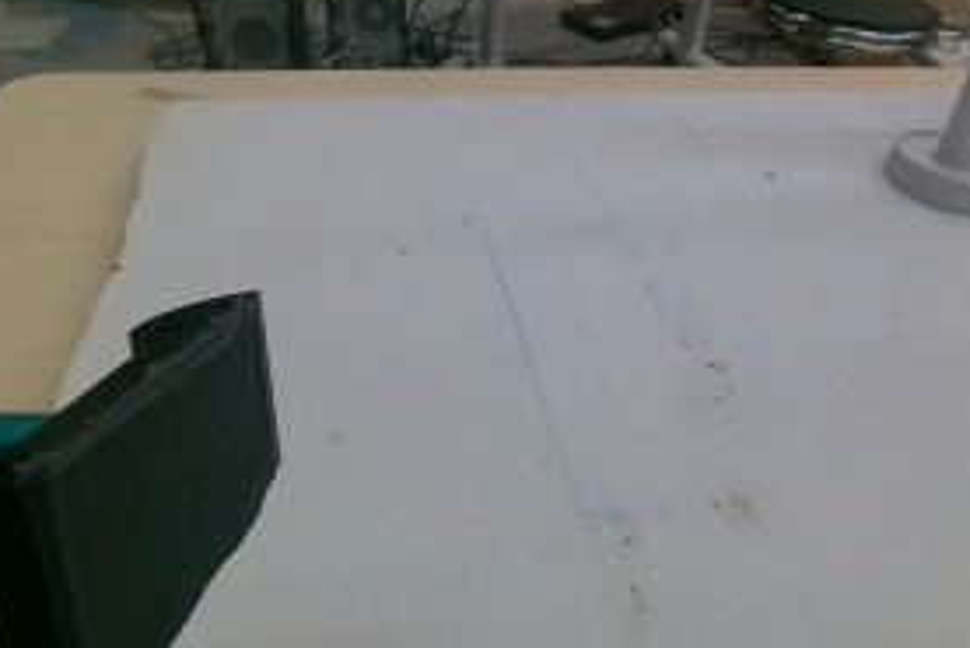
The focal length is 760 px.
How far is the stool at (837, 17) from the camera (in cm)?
127.8
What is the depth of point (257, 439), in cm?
8.6
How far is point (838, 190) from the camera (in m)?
0.360
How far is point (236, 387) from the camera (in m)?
0.080
